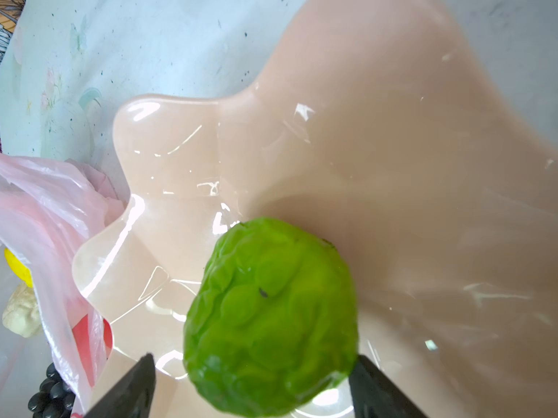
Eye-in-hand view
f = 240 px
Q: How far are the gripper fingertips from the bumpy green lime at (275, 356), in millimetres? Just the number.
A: 23
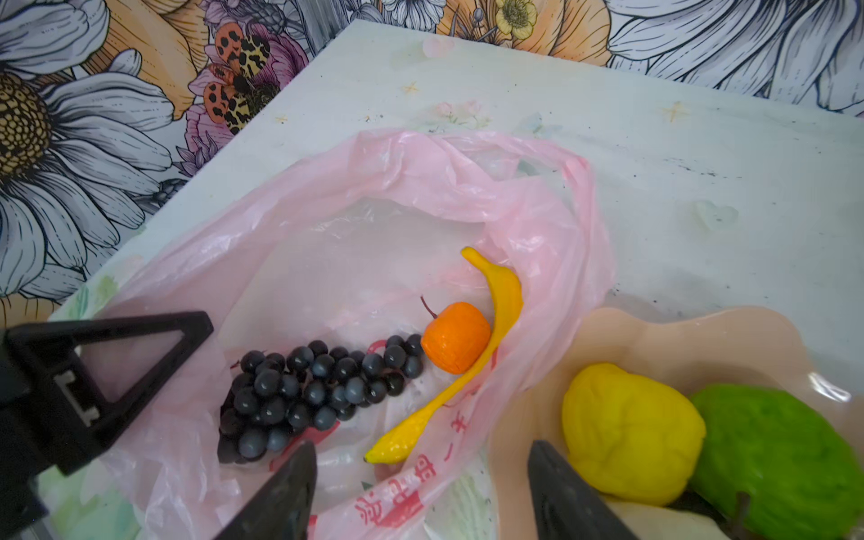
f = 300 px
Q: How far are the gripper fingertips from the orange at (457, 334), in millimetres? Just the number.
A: 141
